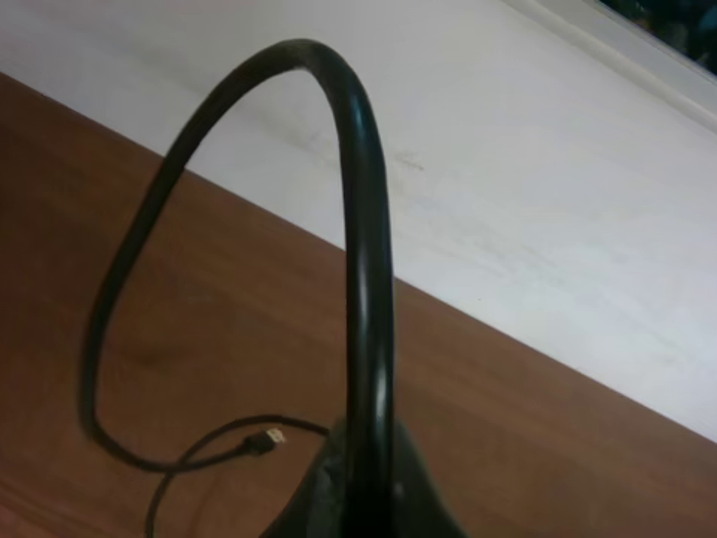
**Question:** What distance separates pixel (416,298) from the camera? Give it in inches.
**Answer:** It's roughly 26.4 inches from the lens.

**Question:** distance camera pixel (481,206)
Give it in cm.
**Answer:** Maybe 56.9 centimeters.

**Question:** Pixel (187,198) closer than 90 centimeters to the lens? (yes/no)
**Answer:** yes

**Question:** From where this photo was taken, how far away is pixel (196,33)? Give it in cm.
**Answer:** 52.5 centimeters from the camera.

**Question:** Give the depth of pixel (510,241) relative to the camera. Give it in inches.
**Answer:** Looks like 23.2 inches.

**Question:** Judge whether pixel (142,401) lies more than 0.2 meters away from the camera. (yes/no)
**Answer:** yes

